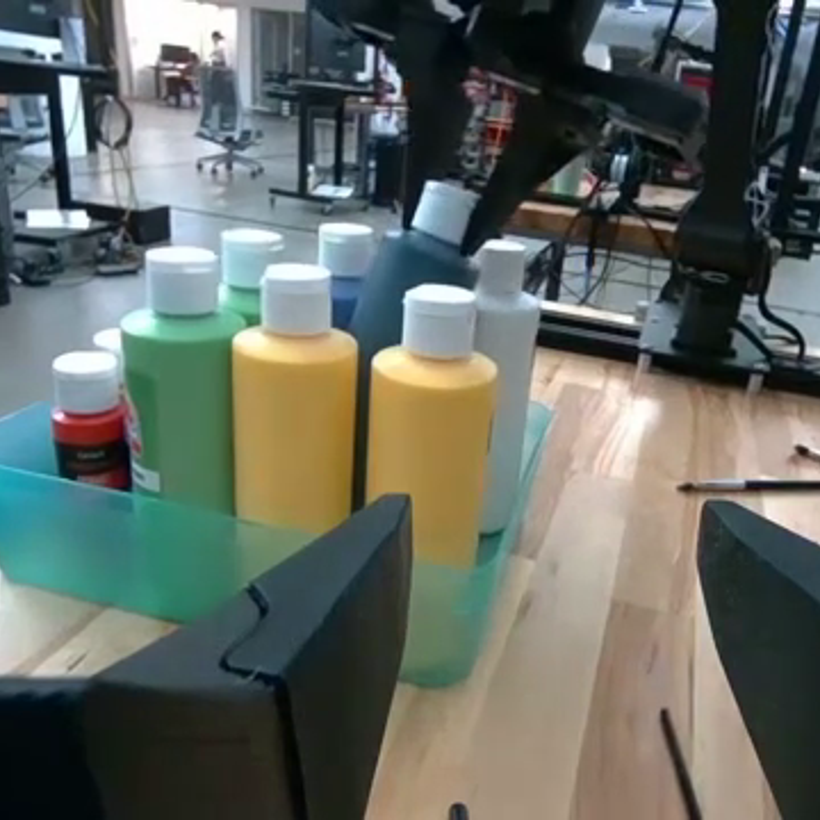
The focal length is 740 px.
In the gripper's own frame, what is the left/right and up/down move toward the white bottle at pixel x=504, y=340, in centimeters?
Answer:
The gripper should go 0.6 cm to the left and 3.8 cm down.
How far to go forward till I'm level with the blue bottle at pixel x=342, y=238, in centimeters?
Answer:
25.9 cm in the pointing direction.
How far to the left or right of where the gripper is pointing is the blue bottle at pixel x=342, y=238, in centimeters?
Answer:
It's 8.2 cm to the left.
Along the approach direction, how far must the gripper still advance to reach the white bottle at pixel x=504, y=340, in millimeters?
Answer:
That'd be 274 mm.
